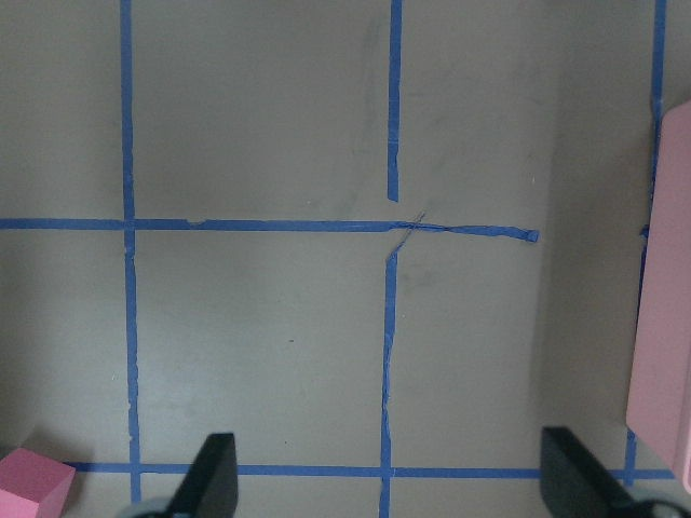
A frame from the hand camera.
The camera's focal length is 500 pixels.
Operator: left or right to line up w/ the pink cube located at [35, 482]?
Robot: The answer is left.
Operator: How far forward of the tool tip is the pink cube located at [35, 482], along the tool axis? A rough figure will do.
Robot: 0.26 m more.
